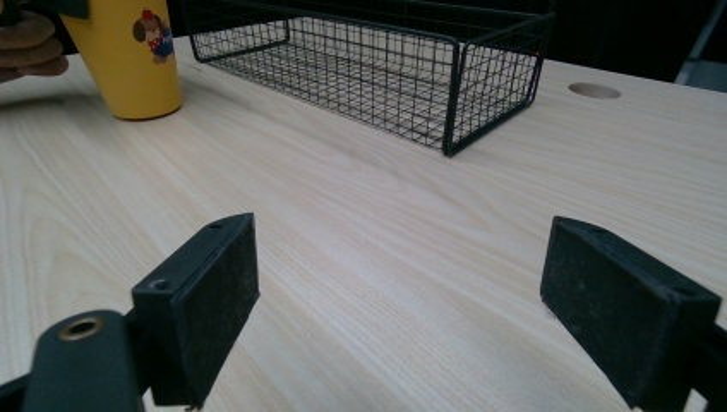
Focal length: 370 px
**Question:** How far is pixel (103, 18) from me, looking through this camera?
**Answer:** 0.27 meters

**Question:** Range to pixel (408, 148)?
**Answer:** 0.28 meters

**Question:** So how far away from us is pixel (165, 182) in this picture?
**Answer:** 0.24 meters

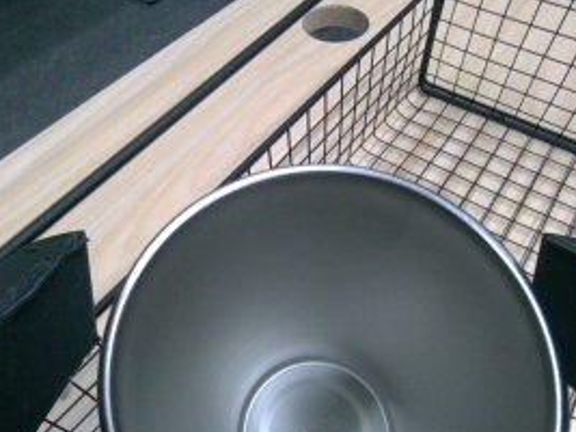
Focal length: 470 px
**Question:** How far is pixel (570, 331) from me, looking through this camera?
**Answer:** 0.08 meters

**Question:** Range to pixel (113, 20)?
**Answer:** 1.55 meters

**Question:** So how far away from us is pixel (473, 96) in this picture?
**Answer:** 0.30 meters

